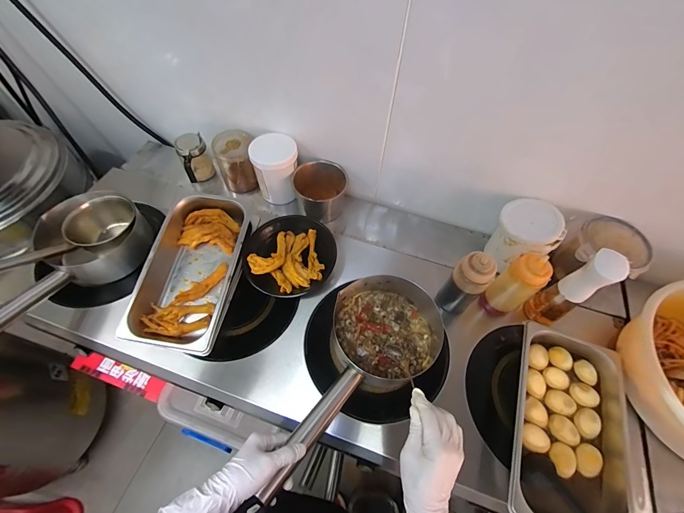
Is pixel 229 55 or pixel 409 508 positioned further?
pixel 229 55

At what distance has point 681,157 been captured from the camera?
34.81 inches

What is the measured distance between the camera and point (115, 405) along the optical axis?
50.72 inches

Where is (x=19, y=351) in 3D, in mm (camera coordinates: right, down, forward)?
(-977, 289, 951)

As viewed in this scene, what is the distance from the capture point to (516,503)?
1.543ft

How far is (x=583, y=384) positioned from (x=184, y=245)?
2.794 ft

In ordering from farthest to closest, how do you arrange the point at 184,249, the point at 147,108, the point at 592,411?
the point at 147,108
the point at 184,249
the point at 592,411

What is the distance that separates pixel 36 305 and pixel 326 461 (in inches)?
30.92

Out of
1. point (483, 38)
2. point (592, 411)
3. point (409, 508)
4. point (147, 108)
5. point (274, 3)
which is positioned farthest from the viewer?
point (274, 3)

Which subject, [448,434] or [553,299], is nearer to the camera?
[448,434]

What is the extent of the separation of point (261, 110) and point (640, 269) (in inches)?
52.79

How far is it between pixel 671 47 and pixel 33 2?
5.056ft

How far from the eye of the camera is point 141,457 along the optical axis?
124.9 centimetres

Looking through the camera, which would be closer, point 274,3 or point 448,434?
point 448,434

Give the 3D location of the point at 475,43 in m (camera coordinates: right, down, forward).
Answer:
(0.348, -0.556, 0.820)

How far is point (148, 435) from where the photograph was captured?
1.275m

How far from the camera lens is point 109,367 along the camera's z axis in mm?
899

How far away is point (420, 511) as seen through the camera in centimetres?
36.4

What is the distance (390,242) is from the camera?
877 mm

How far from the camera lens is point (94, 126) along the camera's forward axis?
3.468ft

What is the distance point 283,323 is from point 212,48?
1120 millimetres

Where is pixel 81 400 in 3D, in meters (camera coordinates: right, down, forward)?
(-0.914, 0.505, 1.103)

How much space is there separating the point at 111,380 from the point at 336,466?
26.53 inches
